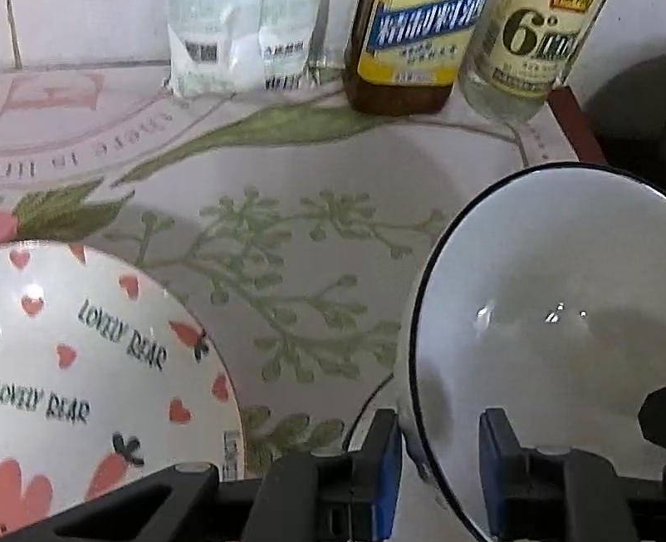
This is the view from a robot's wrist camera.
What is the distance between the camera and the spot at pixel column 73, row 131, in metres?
It's 0.396 m away.
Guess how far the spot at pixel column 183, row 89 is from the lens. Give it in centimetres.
Approximately 41.8 cm.
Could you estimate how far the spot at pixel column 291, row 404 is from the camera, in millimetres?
It's 314 mm away.
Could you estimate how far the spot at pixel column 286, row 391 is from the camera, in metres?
Looks like 0.317 m.
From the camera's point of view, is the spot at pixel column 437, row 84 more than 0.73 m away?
no
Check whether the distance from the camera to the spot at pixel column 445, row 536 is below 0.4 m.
yes
